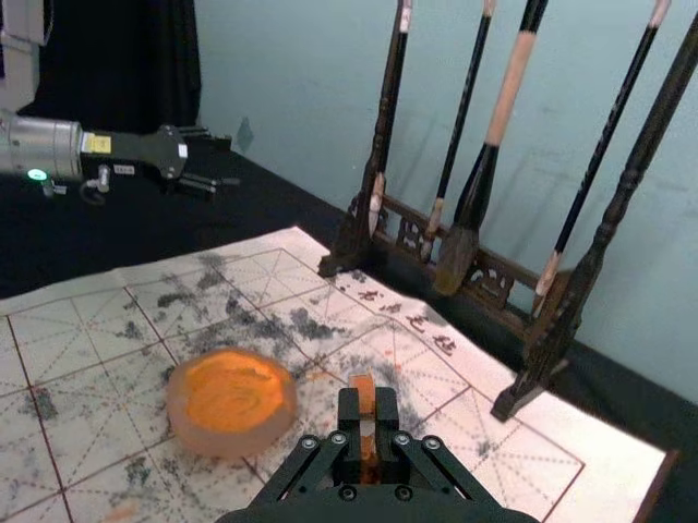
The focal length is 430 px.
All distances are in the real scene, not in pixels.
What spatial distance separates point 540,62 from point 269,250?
37.2cm

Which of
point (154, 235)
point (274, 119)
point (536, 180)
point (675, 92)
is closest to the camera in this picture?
point (675, 92)

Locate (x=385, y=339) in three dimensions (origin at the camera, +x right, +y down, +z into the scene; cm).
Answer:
(3.7, 7.4, 41.0)

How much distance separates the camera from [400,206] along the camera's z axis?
45.8 cm

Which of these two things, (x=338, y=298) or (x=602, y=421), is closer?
(x=602, y=421)

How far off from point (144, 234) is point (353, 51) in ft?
1.268

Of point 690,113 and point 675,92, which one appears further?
point 690,113

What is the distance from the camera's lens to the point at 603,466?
315 mm

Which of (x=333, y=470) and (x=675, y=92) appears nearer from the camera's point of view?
(x=333, y=470)

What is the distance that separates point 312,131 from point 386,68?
32.4cm

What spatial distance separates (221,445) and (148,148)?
0.983 feet

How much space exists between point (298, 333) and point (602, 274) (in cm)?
31.0

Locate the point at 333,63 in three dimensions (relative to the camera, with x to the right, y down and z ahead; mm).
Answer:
(-20, -303, 653)

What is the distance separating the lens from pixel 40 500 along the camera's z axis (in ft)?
0.828

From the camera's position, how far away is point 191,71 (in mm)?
943

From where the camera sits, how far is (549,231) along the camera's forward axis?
46.4 cm

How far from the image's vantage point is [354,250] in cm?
51.9

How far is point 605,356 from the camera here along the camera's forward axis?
43.7 centimetres

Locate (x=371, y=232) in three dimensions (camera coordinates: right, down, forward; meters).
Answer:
(0.029, -0.033, 0.492)

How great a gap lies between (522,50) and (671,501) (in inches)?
13.15

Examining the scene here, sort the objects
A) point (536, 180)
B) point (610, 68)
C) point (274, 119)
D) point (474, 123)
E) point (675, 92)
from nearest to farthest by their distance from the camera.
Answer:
1. point (675, 92)
2. point (610, 68)
3. point (536, 180)
4. point (474, 123)
5. point (274, 119)

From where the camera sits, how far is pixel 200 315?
0.423 metres

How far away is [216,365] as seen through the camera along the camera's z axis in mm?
346
